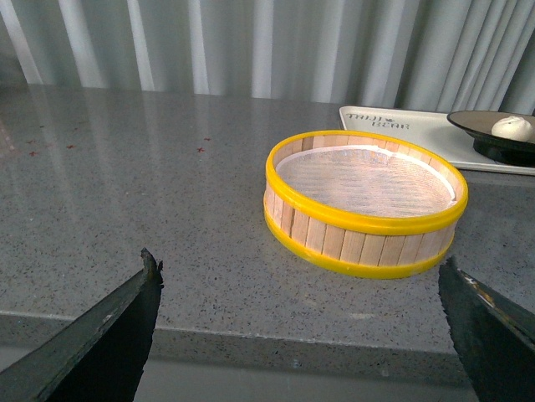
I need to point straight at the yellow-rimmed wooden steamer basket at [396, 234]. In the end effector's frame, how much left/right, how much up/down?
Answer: 10.3 cm to the right, 9.5 cm down
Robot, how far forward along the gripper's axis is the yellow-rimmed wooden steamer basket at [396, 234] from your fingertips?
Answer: around 15.8 cm
